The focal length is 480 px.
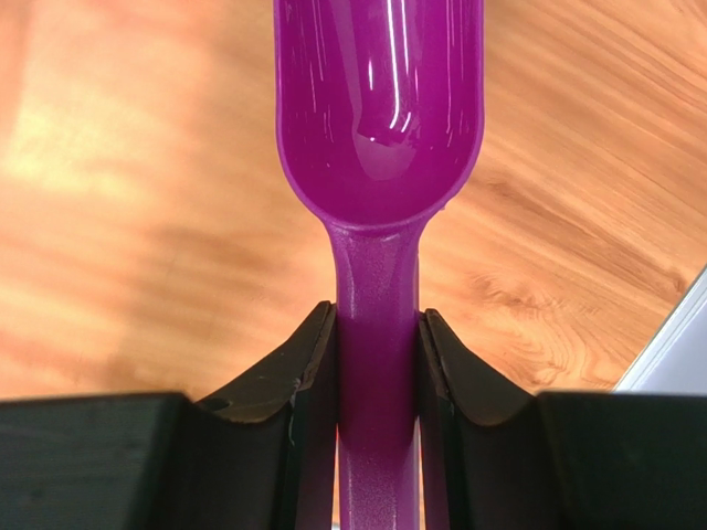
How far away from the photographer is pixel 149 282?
26.1 centimetres

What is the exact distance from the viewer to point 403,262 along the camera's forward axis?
0.12 meters

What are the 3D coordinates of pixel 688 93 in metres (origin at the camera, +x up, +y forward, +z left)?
(0.092, 0.241, -0.179)

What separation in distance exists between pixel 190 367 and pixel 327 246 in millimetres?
108

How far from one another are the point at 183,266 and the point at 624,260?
0.833 feet

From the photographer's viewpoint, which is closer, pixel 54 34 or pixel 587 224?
pixel 54 34

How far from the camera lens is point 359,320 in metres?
0.12

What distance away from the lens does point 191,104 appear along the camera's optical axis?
0.23 meters

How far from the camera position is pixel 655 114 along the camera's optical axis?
0.801 feet

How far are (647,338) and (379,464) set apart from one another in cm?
25.7

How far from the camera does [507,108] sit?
0.24 meters

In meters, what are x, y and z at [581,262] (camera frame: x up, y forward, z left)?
(0.002, 0.274, -0.136)

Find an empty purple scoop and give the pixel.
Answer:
(380, 110)

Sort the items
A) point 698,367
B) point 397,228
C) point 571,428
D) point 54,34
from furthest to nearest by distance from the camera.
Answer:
point 698,367 > point 54,34 > point 397,228 > point 571,428

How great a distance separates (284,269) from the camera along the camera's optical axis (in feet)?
0.86

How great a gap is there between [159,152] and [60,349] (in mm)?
127

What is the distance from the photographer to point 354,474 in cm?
12.2
